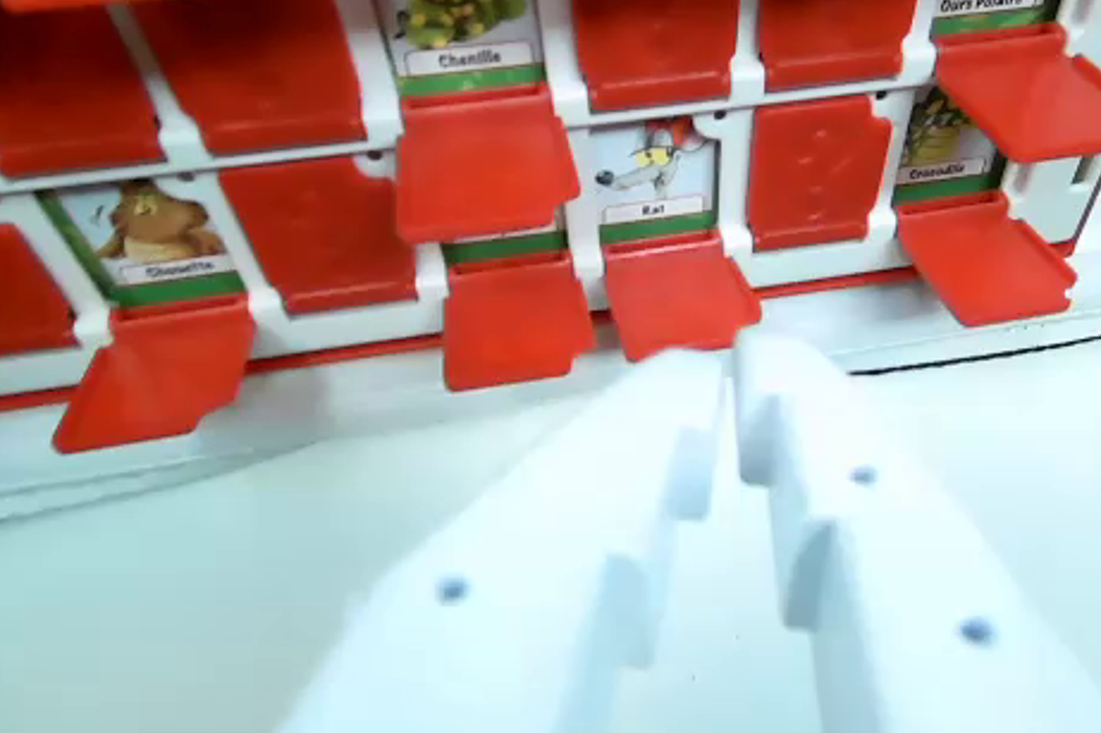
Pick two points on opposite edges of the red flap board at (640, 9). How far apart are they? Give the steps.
True span ≈ 2.8 cm
Endpoints: (574, 9), (739, 9)
Span in the image = 739 - 574 = 165 px
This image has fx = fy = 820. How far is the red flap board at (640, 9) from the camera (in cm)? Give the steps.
Depth = focal length * true span / span in the image = 820 * 2.8 / 165 = 13.9 cm
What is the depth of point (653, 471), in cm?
7.6
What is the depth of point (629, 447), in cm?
7.9
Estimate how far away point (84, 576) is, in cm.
18.8
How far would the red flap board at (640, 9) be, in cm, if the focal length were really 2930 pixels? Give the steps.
Depth = focal length * true span / span in the image = 2930 * 2.8 / 165 = 49.7 cm
